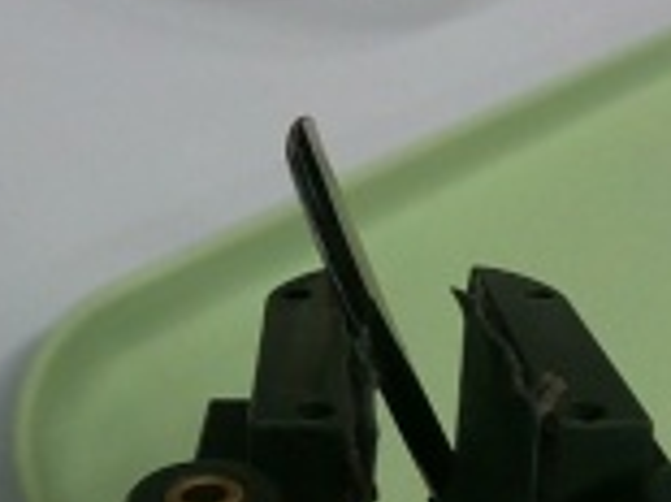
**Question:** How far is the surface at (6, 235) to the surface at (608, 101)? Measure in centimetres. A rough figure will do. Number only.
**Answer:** 16

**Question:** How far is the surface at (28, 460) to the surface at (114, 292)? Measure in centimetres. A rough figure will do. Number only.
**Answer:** 3

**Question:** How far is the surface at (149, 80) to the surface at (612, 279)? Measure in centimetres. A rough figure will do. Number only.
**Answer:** 12

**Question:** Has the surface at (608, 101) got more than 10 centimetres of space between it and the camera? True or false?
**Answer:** true

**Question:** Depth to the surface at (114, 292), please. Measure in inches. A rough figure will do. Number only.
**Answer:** 6

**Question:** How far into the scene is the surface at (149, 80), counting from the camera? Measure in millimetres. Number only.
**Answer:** 222

